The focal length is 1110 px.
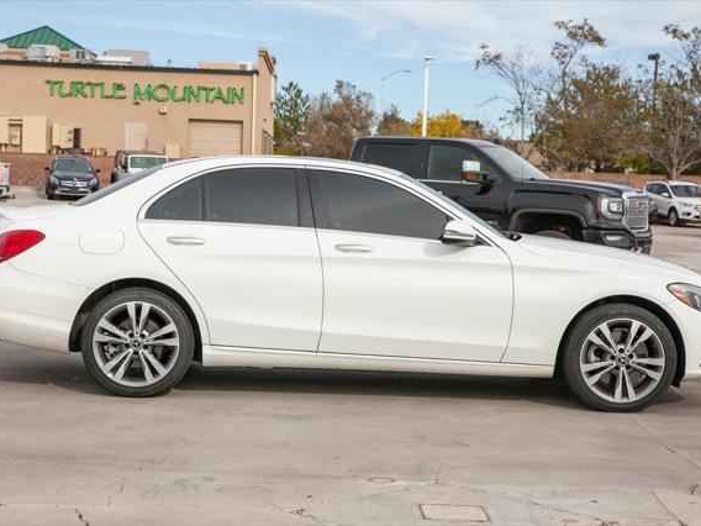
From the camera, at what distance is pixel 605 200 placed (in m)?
13.1

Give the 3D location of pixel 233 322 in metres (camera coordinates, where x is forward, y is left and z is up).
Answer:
(7.50, 0.79, -0.41)

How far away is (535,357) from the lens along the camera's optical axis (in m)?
7.58

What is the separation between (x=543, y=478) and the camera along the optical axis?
588 centimetres

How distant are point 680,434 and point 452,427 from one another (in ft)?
4.90

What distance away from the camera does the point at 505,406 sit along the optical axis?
7.71 meters

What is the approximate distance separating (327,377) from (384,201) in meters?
1.64

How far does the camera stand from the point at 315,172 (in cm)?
780

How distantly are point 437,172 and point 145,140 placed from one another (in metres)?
49.3

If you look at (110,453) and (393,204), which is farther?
(393,204)

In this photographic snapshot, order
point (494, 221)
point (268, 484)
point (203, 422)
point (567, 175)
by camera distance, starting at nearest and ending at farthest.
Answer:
1. point (268, 484)
2. point (203, 422)
3. point (494, 221)
4. point (567, 175)

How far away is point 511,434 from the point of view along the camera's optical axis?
6874 millimetres

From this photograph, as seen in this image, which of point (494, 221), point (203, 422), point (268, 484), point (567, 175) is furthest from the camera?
point (567, 175)

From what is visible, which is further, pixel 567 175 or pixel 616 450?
pixel 567 175

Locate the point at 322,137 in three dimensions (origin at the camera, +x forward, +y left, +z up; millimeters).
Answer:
(71440, 1792, 8084)

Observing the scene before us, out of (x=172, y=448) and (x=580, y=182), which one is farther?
(x=580, y=182)

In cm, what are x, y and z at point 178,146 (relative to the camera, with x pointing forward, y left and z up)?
(6135, 954, 646)

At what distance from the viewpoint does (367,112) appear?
72.9 meters

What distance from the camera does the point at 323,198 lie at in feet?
25.4

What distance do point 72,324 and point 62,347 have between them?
0.18 meters

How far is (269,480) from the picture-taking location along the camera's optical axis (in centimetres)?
566

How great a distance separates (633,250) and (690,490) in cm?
760

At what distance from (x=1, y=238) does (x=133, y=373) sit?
131 cm
